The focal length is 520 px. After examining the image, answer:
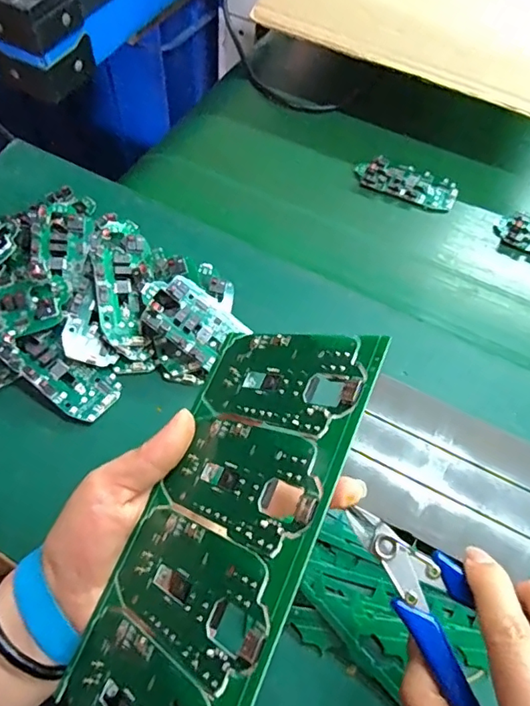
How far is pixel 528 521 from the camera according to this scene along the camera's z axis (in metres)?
0.341

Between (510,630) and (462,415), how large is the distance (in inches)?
7.45

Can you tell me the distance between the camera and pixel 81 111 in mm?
870

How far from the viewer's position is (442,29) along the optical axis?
0.501 metres

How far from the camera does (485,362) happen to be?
0.415 m

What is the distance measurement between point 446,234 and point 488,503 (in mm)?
249

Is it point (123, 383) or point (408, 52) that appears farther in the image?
point (408, 52)

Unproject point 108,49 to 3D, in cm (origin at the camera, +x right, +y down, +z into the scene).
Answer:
(-17.2, -33.4, 56.0)

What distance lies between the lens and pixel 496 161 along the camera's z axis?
54.1cm

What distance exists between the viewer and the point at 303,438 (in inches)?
8.34

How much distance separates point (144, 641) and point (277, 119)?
50.7 cm

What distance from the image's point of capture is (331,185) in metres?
0.510

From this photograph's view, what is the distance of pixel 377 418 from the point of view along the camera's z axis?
14.54 inches

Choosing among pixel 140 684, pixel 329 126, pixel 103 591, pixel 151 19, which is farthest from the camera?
pixel 151 19

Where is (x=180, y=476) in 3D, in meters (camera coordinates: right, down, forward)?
(-0.042, 0.060, 0.253)

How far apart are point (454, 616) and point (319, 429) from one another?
0.110 metres

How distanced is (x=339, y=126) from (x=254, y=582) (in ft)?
1.634

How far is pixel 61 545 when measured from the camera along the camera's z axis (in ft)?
0.813

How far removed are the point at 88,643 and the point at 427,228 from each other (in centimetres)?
42.3

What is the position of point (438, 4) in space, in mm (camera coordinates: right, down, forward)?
(170, -344, 511)

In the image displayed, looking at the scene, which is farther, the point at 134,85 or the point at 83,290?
the point at 134,85

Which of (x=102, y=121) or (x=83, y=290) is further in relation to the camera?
(x=102, y=121)

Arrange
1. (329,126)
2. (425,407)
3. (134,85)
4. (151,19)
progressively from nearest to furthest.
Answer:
(425,407) → (329,126) → (151,19) → (134,85)
